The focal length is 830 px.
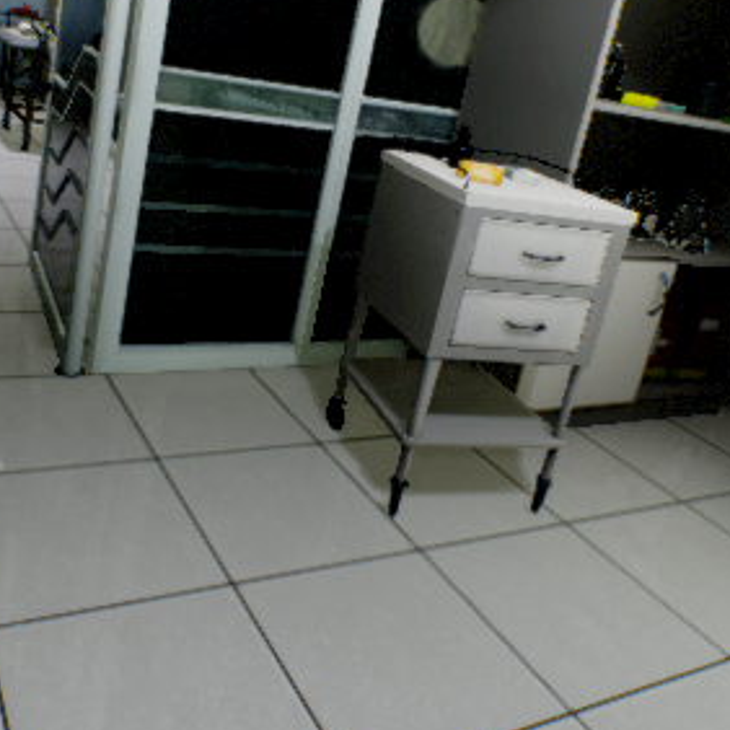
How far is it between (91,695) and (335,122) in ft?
5.92

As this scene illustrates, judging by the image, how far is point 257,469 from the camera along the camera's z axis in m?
2.28

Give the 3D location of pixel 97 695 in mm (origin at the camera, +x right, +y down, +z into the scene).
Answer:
(-468, 554, 1500)

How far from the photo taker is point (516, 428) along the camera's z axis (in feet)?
7.68

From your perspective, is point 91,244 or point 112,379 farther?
point 112,379

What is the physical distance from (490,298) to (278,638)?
0.90 m

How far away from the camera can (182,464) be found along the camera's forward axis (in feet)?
7.26

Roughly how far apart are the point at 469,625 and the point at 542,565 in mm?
354

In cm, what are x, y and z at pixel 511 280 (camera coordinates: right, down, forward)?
(35, -22, 205)

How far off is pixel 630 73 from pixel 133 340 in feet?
6.95

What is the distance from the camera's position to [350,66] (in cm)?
255

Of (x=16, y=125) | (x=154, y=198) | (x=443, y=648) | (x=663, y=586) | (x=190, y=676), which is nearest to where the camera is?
(x=190, y=676)

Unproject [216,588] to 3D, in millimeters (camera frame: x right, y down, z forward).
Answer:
(-321, 455, 1818)

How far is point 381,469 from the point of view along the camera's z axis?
96.1 inches

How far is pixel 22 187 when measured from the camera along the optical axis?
14.2 feet

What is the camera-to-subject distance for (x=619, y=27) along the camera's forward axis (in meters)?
3.02

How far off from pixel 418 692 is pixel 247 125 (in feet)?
5.34

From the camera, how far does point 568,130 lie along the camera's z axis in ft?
8.01

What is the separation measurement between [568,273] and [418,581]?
817 millimetres

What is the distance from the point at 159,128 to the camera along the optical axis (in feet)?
7.66

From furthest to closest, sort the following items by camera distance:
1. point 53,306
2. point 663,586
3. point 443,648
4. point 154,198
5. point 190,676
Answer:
point 53,306, point 154,198, point 663,586, point 443,648, point 190,676

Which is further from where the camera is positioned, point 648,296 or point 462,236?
point 648,296

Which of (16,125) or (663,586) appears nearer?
(663,586)
